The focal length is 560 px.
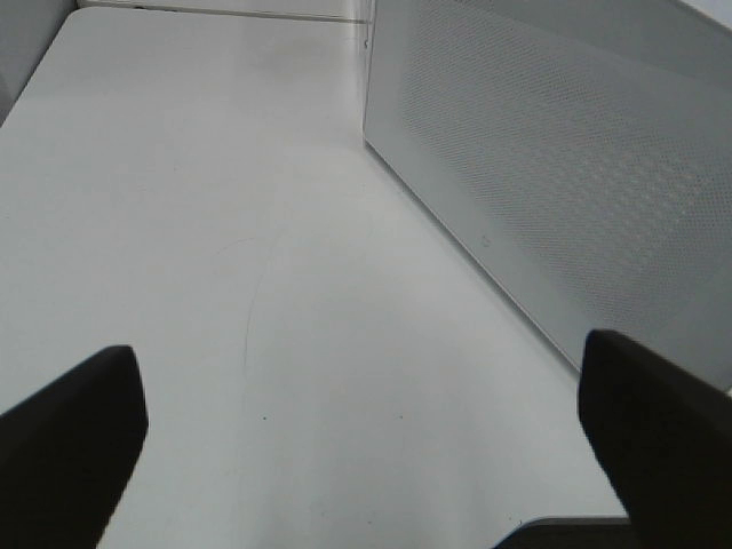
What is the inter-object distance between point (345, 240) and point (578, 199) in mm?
197

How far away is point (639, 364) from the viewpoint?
101mm

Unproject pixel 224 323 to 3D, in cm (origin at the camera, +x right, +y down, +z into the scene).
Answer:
(-10.2, 5.4, 41.3)

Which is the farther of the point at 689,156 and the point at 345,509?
the point at 345,509

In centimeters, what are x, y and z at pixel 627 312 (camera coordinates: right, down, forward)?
(15.4, 3.7, 33.2)

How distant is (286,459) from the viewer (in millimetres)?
349

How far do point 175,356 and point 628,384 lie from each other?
1.129 ft

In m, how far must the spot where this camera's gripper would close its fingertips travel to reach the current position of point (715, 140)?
0.218

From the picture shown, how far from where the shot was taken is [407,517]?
1.084ft

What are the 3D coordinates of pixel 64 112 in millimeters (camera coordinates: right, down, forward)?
(-299, -137, 569)

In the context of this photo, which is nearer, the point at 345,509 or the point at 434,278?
the point at 345,509

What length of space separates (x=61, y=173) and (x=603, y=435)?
0.521m

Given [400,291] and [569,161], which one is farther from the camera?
[400,291]

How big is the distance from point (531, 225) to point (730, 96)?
6.10 inches

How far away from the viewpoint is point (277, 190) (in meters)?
0.507

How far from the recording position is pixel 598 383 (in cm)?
11.4

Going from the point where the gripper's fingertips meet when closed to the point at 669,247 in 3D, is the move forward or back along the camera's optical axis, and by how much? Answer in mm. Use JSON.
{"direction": "forward", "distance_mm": 171}

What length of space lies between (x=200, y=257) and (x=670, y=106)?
1.112 feet

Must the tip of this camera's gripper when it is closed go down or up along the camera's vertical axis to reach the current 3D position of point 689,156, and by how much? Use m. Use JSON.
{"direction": "up", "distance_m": 0.075}

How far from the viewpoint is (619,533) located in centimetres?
32.7

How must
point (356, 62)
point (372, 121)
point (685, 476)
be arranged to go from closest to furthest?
point (685, 476)
point (372, 121)
point (356, 62)

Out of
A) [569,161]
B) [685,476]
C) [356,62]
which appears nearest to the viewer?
[685,476]

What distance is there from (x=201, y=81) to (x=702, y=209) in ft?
1.668

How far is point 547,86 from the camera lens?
32.5cm

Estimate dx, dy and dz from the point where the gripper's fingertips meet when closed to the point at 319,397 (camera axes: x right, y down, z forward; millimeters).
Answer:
(-29, 67, 257)

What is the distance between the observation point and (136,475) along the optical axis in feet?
1.114

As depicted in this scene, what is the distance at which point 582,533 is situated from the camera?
0.326m
